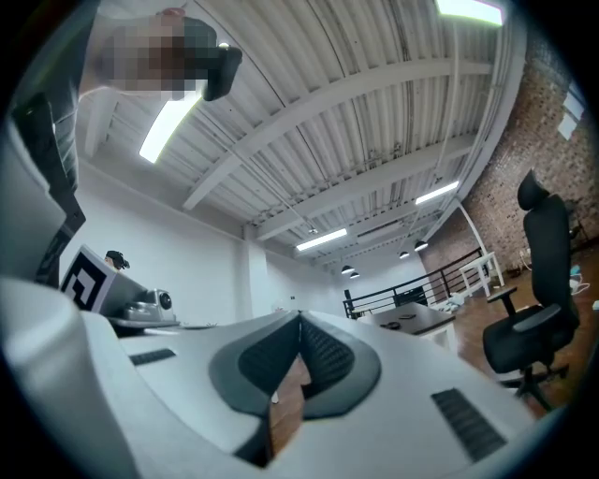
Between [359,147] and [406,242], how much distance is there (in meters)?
5.436

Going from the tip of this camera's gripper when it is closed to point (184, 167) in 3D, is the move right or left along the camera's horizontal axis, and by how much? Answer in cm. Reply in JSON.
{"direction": "left", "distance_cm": 164.3}

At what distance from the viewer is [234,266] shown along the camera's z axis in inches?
104.20

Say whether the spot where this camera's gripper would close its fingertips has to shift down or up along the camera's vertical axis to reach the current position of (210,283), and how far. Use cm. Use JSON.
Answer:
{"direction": "down", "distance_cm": 72.5}

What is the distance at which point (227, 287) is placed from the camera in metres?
2.335

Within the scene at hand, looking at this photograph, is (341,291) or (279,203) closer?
(279,203)

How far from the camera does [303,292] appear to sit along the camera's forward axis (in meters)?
4.700

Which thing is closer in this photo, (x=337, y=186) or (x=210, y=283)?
(x=210, y=283)

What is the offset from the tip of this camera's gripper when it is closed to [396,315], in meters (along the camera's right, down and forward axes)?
(1.096, 0.821, 1.155)

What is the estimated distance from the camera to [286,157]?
74.89 inches

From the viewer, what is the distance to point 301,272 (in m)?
5.106

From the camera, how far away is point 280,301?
11.463 feet

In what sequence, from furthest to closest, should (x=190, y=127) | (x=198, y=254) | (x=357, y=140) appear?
(x=198, y=254) → (x=357, y=140) → (x=190, y=127)

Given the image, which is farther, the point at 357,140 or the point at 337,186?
the point at 337,186

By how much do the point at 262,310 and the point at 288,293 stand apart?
1.515 m

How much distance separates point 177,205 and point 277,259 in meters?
2.871

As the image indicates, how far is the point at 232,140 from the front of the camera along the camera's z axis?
1494 millimetres

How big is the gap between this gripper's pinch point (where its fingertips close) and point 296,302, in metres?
4.451

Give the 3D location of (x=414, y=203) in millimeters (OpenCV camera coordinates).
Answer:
(3392, -987, 3393)

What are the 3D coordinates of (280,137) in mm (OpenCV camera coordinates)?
(-232, -1303, 1604)

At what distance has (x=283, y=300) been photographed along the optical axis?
360.0 cm

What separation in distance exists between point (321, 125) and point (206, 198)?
7.277 feet

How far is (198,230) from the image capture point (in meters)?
2.182

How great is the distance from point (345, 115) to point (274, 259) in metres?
3.598

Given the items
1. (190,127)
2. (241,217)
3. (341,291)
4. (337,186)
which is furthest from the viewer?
(341,291)

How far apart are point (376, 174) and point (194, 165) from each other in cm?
296.3

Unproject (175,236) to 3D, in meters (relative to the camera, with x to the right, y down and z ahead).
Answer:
(-1.884, -0.014, 1.768)
